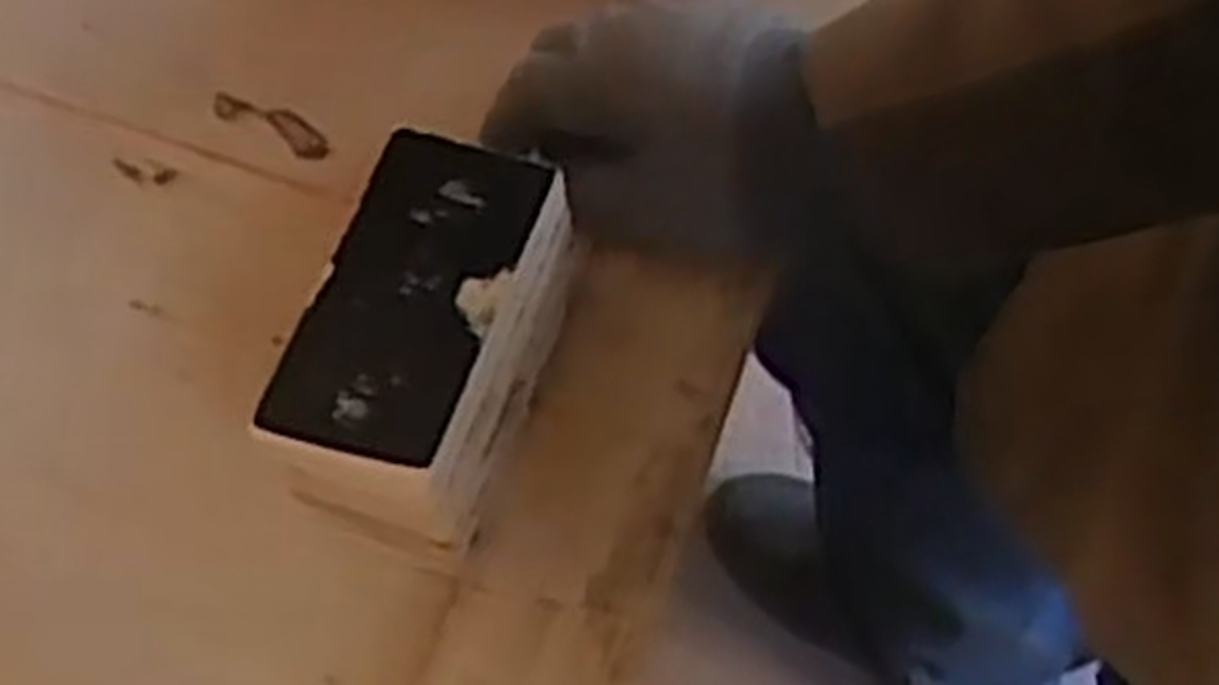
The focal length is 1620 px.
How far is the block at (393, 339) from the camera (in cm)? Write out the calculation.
Endpoints: (502, 157), (345, 512)
True size ≈ 12.7 cm
Size in pixels = √((502 - 345)² + (512 - 157)²) = 388 px
Depth = focal length · true size / size in pixels = 1620 · 12.7 / 388 = 53.0 cm
